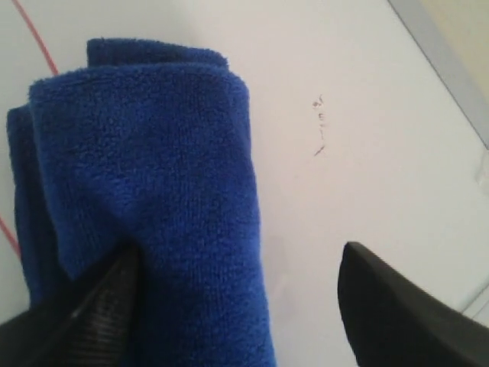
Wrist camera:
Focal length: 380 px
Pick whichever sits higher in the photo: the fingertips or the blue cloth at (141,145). the blue cloth at (141,145)
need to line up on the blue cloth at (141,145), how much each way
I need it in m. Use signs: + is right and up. [-0.029, 0.040]
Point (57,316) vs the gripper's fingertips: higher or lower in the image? lower
